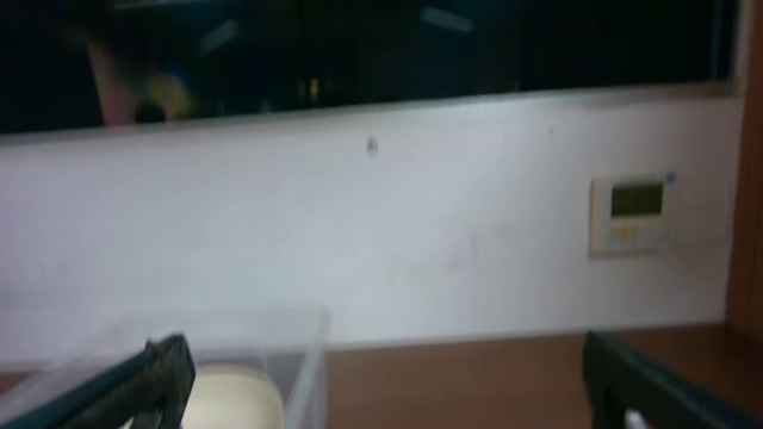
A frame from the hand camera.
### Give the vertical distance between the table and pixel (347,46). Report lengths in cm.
About 48.2 cm

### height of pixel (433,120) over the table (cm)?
About 36.3 cm

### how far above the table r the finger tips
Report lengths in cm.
About 29.2 cm

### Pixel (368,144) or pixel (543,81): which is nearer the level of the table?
Pixel (368,144)

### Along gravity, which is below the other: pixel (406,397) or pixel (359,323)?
Pixel (406,397)

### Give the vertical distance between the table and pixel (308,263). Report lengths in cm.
About 15.0 cm

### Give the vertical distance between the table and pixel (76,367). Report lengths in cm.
About 12.6 cm

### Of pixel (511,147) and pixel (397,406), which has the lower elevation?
Pixel (397,406)

